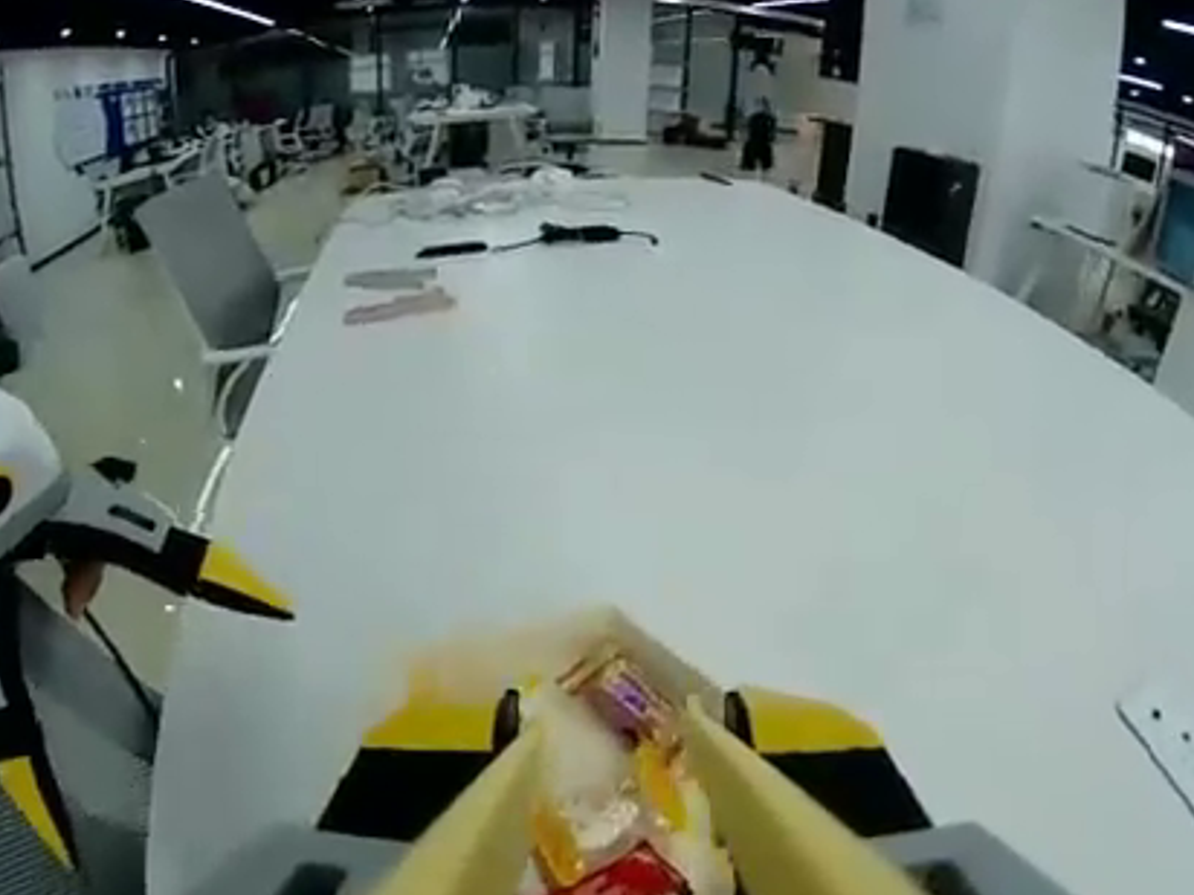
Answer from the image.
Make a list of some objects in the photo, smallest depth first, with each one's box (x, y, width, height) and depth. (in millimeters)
1. yellow candy: [632, 741, 58, 93], 246 mm
2. gray office chair: [136, 177, 174, 260], 1098 mm
3. black monitor: [881, 148, 99, 118], 2311 mm
4. black monitor: [446, 122, 44, 46], 4678 mm

